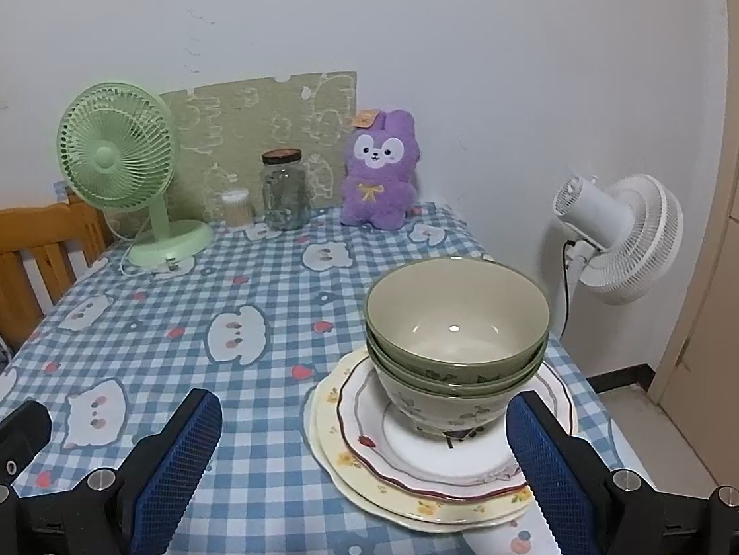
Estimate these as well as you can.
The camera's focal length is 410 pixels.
- Trimming the image from the bottom edge upward, which of the green fan seen at (114, 133) or the white fan seen at (628, 223) stays visible longer?
= the green fan
- A point one quarter of the way from the purple plush toy toward the white fan seen at (628, 223) lies on which side of the purple plush toy, left or right?
= right
- An arm moving in from the image's left side grabs the first object it reaches horizontally. Which is it, the purple plush toy or the white fan seen at (628, 223)?
= the purple plush toy
- Turn the image a quarter turn counterclockwise. Which of the green fan seen at (114, 133) or the white fan seen at (628, 223) would then be further right?
= the white fan
- The green fan seen at (114, 133) lands on which side, left or right, if the image is flipped side-to-side?
= right
